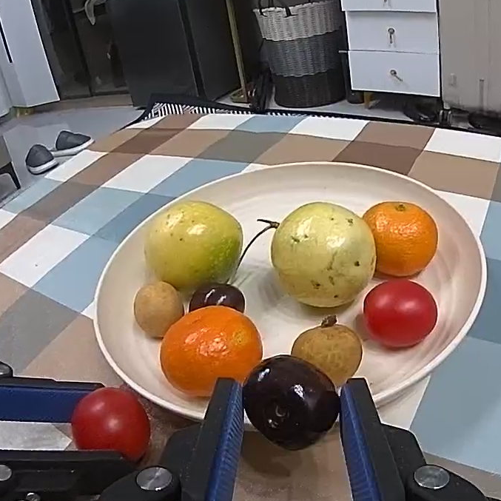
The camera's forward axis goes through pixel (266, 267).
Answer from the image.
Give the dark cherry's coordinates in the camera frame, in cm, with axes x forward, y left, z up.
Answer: 12.5, 0.0, -3.3
